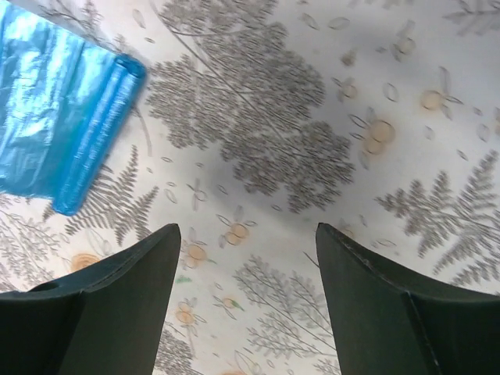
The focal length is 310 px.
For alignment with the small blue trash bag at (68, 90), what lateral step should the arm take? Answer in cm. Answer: 9.9 cm to the left.
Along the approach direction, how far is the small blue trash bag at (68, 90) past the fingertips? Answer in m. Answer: 0.068 m.
